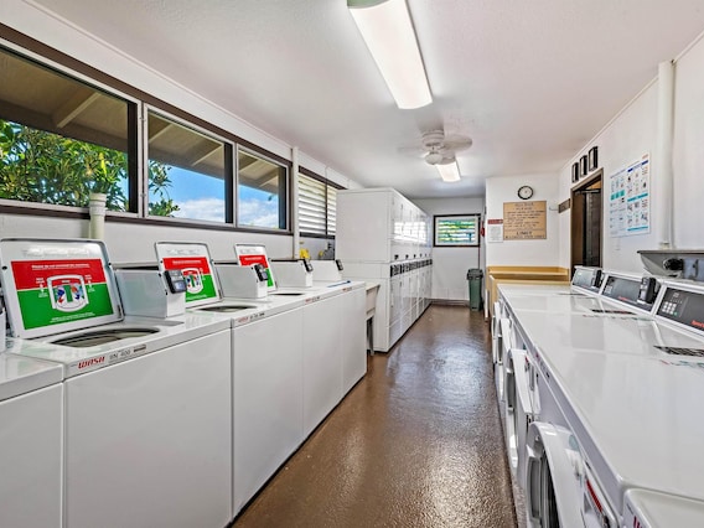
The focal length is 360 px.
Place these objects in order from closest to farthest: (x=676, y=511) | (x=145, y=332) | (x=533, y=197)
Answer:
1. (x=676, y=511)
2. (x=145, y=332)
3. (x=533, y=197)

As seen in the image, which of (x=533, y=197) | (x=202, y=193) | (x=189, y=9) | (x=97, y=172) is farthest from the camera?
(x=533, y=197)

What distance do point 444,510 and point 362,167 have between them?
14.6 feet

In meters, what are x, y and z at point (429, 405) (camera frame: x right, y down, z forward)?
(0.63, 1.15, 2.91)

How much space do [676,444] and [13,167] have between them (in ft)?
8.70

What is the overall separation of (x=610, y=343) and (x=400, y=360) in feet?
9.65

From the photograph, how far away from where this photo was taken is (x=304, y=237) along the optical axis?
4609 mm

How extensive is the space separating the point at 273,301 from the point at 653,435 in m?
1.86

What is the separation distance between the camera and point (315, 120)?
3.37 m

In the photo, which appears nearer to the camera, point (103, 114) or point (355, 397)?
point (103, 114)

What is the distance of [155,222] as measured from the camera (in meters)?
2.48

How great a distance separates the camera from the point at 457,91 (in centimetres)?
274

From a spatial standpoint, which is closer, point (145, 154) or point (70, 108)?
point (70, 108)

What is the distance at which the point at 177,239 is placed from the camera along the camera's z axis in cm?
266

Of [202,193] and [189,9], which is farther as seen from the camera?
[202,193]

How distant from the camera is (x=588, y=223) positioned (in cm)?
463

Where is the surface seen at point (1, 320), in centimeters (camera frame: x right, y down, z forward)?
(-108, 17, 108)

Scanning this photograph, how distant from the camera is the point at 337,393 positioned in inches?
114

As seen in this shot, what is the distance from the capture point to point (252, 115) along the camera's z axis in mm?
3256

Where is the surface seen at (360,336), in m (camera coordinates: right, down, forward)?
(0.07, 0.69, 3.42)

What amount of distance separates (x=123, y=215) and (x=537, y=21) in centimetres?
264

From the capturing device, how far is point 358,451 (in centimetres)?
224

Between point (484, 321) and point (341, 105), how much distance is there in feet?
15.2
